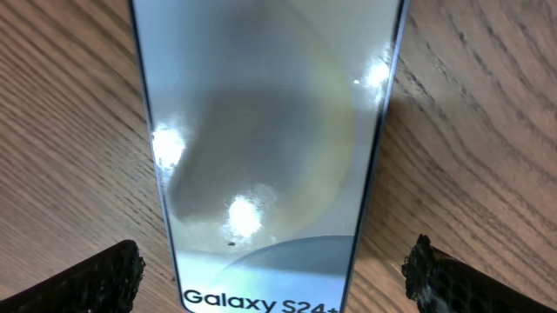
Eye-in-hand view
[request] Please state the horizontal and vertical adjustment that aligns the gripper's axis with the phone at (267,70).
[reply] 0.3 cm to the left / 5.9 cm up
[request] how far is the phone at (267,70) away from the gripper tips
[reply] 6.0 cm
